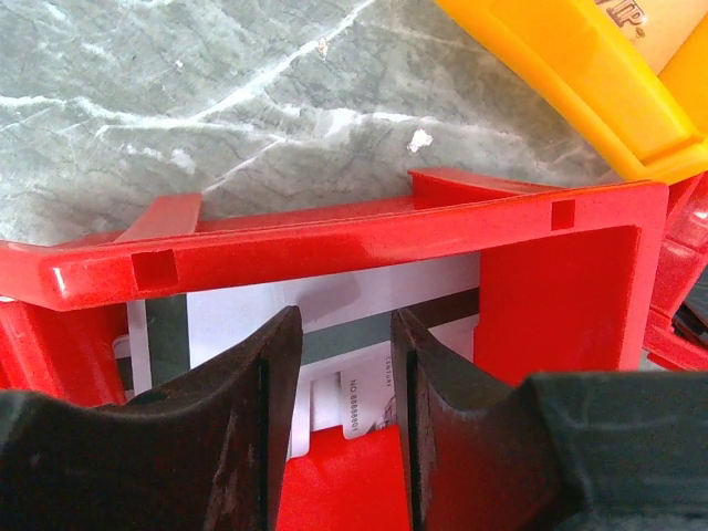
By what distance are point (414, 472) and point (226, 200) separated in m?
0.107

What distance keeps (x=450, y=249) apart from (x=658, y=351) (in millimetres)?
132

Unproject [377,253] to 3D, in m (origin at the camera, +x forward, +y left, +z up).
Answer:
(0.094, -0.003, 0.002)

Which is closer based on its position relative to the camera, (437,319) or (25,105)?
(25,105)

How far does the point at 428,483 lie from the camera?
7.2 centimetres

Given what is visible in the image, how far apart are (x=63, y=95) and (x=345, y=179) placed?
0.092 metres

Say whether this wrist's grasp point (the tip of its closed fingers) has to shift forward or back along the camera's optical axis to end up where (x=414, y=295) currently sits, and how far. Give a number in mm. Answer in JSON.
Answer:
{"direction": "forward", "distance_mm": 27}

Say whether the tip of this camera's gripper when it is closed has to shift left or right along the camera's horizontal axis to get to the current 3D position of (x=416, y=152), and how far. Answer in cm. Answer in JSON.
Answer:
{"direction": "right", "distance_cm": 2.4}

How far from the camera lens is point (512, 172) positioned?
18.7cm

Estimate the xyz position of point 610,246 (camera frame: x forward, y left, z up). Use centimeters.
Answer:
(12.5, -7.2, 0.5)

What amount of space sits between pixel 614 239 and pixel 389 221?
0.073 m

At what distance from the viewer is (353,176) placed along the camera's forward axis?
6.49 inches

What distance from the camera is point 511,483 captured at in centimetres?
4.3

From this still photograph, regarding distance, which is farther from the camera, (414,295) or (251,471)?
(414,295)

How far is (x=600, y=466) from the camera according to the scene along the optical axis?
30 millimetres

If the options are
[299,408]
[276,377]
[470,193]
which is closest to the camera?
[276,377]

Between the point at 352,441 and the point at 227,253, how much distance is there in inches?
5.04

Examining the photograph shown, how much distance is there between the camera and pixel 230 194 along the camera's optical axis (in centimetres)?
15.2

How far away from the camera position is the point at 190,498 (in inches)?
2.37

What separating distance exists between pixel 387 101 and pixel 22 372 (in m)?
0.139

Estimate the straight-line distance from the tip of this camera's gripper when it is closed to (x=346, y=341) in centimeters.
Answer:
2.5

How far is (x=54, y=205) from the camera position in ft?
0.445

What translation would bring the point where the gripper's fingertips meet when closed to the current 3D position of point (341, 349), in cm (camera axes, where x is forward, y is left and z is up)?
(2.0, 0.5, -1.7)

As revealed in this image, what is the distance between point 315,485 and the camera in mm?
164

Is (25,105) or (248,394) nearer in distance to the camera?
(248,394)

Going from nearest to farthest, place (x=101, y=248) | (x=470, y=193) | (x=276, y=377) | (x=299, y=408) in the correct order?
1. (x=101, y=248)
2. (x=276, y=377)
3. (x=470, y=193)
4. (x=299, y=408)

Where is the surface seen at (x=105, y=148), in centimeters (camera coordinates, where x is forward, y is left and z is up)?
(13.6, 8.1, 3.6)
